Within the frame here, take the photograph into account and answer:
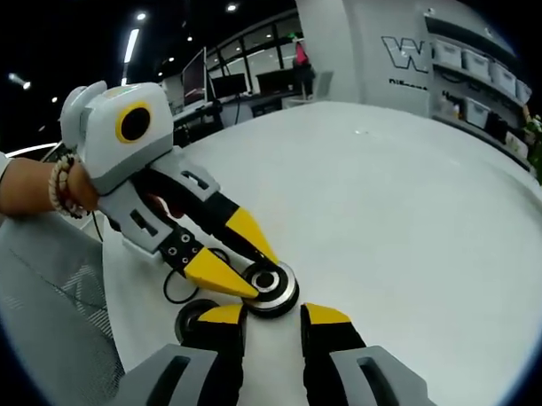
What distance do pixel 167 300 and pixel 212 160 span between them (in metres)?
0.325

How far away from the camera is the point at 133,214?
104 millimetres

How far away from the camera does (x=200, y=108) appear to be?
58.6 centimetres

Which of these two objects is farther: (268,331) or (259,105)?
(259,105)

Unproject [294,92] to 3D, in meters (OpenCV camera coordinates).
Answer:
(0.286, -1.416, 2.101)

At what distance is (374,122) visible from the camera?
507 millimetres

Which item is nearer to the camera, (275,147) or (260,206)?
(260,206)

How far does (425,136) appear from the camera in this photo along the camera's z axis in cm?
40.0

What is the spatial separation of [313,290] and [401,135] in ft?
1.615

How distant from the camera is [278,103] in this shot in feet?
6.735

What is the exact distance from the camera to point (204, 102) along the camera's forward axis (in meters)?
0.609

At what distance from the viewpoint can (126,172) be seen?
104 mm

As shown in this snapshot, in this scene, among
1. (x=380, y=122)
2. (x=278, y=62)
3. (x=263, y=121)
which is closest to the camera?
(x=380, y=122)

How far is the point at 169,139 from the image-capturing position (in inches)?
5.05

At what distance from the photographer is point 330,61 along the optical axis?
169.0 centimetres

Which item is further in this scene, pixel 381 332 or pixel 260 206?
pixel 260 206

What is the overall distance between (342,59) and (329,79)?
0.333 m

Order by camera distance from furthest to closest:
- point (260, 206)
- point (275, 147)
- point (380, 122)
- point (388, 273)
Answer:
point (380, 122) → point (275, 147) → point (260, 206) → point (388, 273)

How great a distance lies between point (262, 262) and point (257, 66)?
412.0 cm

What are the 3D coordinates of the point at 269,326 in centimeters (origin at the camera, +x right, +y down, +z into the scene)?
(-0.2, 8.8, 11.4)

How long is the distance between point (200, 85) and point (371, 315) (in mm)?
812

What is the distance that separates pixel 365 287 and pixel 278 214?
0.401 feet

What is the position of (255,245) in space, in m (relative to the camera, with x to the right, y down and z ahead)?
(-0.011, 0.030, 0.127)
